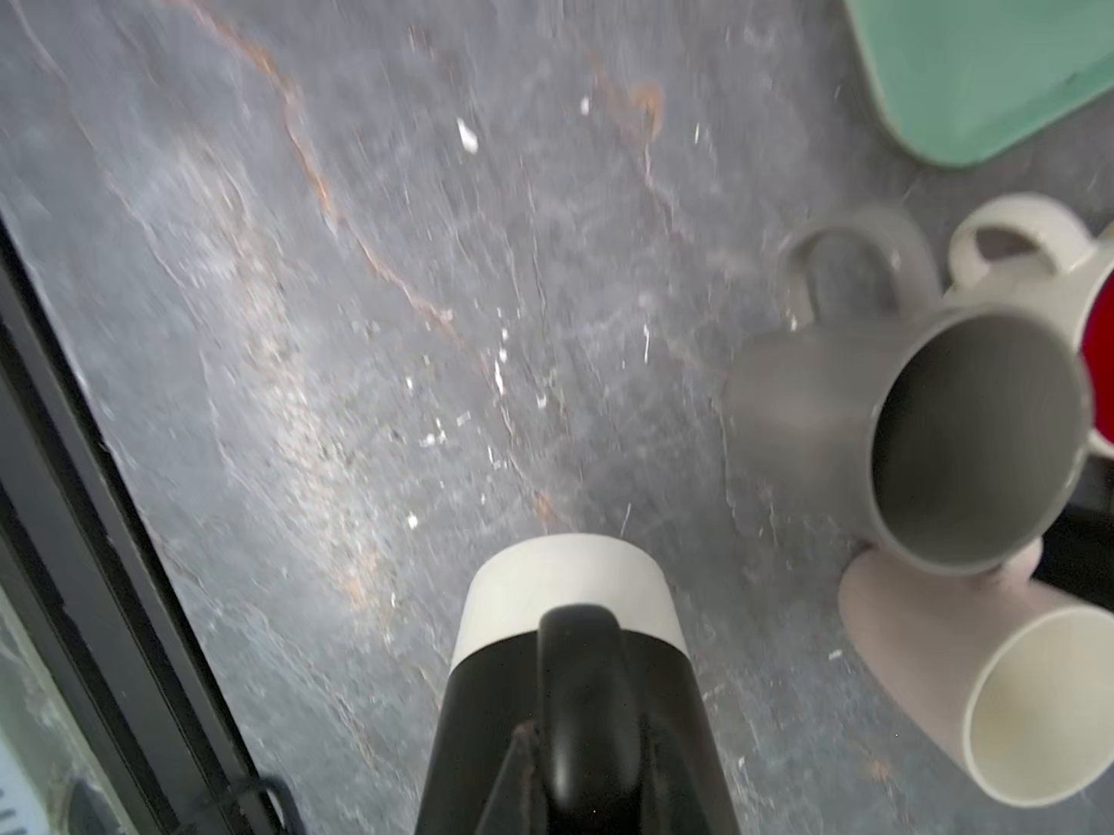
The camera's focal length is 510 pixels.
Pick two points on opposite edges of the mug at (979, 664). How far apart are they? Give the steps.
Physical span ≈ 7.4 cm
Edges: (919, 726), (1053, 589)
Span in pixels = √((1053 - 919)² + (726 - 589)²) = 192 px
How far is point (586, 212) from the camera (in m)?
0.238
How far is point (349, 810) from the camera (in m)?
0.277
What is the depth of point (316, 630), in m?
0.256
